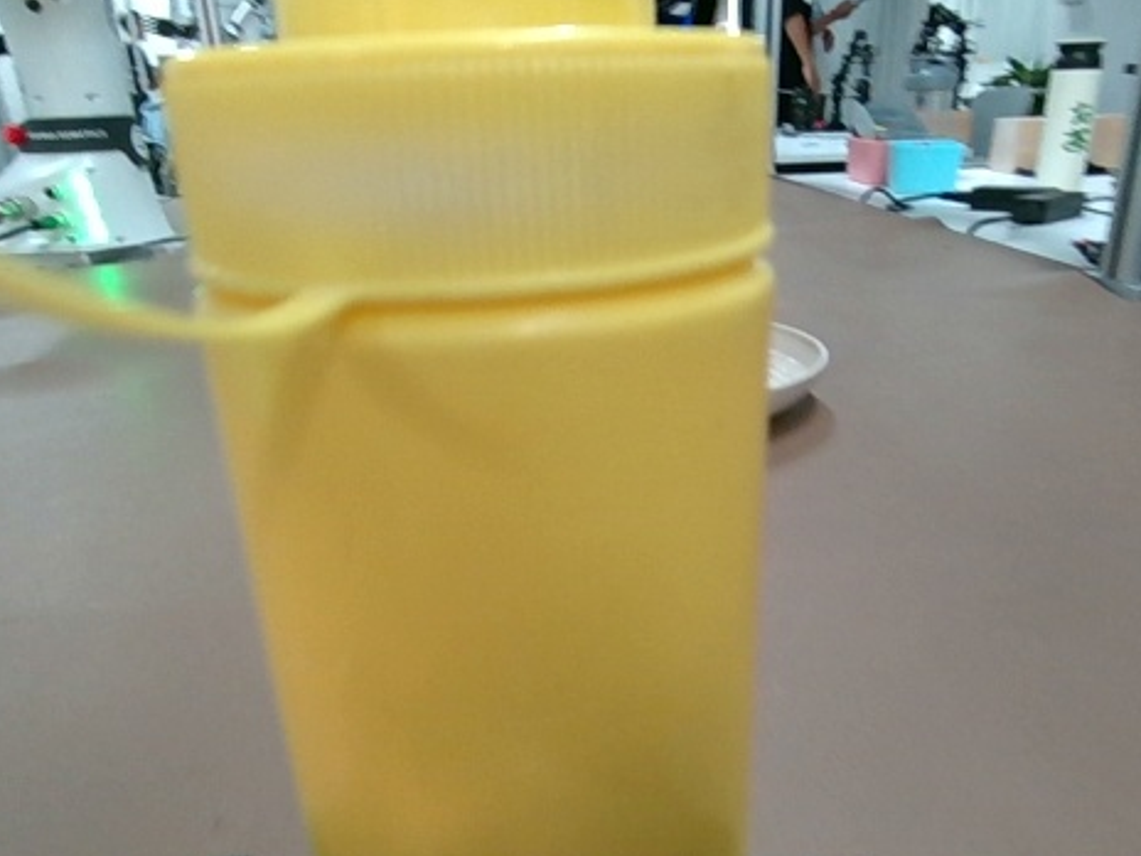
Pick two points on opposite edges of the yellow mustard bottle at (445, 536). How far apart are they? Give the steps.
Actual span ≈ 5.0 cm
Endpoints: (247, 536), (756, 536)
Span in pixels = 756 − 247 = 509 px
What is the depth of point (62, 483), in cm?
44.8
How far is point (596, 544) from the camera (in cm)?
8.1
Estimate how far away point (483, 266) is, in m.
0.07
